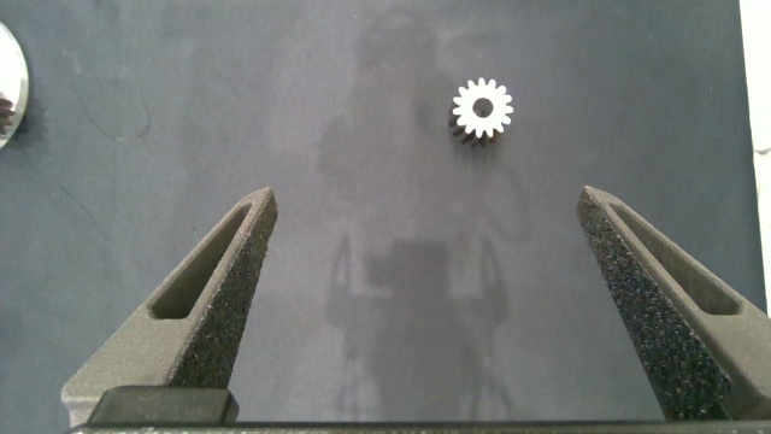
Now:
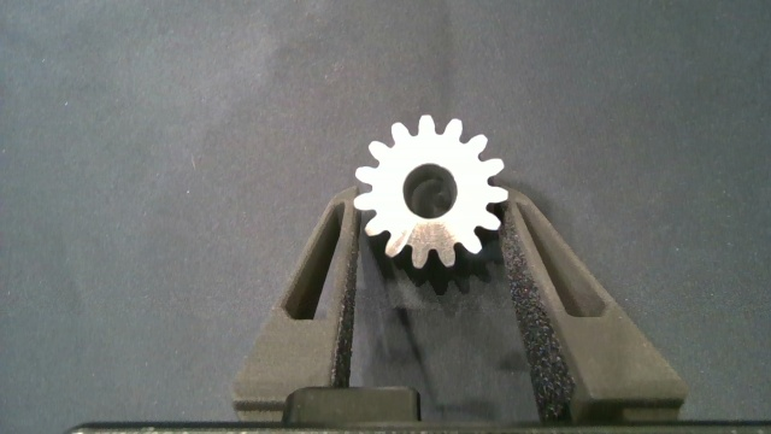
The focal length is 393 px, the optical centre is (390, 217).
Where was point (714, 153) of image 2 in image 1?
[617, 155]
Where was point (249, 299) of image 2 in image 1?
[403, 134]
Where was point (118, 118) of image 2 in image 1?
[375, 32]
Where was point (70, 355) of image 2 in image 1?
[310, 125]
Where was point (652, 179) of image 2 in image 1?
[589, 154]
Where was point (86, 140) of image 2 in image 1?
[356, 35]
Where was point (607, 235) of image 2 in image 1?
[562, 169]
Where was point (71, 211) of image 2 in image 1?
[336, 63]
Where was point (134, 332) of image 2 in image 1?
[344, 127]
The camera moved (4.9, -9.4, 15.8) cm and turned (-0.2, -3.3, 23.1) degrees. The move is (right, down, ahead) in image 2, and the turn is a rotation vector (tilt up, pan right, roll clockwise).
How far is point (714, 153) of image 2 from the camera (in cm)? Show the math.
Same point in image 1: (617, 155)
Lens distortion: small
Without the rotation = (617, 155) rotated by (0.2, 3.3, -23.1) degrees = (603, 60)
Shift in x = 603 - 714 = -111 px
Pixels from centre = 603 - 390 = 213 px
Depth = (focal length * move right - pixels from centre * move ahead) / shift = (393 * 4.9 - 213 * 15.8) / (-111) = (1925.7 - 3365.4) / (-111) = -1439.7 / (-111) = 13.0 cm
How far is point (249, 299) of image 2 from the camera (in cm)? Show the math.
Same point in image 1: (403, 134)
Lens distortion: small
Without the rotation = (403, 134) rotated by (0.2, 3.3, -23.1) degrees = (391, 130)
Shift in y = 130 - 299 = -169 px
Pixels from centre = 130 - 217 = -87 px
Depth = (focal length * move down - pixels from centre * move ahead) / shift = (393 * (-9.4) - (-87) * 15.8) / (-169) = (-3694.2 - (-1374.6)) / (-169) = -2319.6 / (-169) = 13.7 cm
